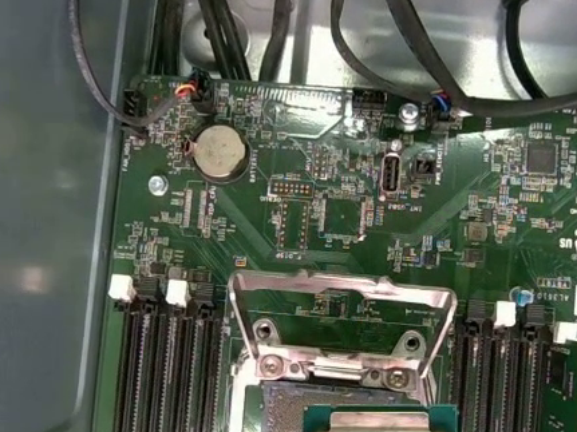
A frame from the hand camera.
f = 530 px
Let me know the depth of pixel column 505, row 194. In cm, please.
Approx. 19.6 cm
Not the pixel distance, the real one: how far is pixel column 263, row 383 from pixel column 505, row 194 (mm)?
Approx. 116 mm
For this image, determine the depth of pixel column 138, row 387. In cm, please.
Approx. 20.1 cm
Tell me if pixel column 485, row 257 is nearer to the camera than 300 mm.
Yes
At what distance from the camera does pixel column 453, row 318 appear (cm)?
Approx. 18.9 cm
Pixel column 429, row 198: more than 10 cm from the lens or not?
Yes
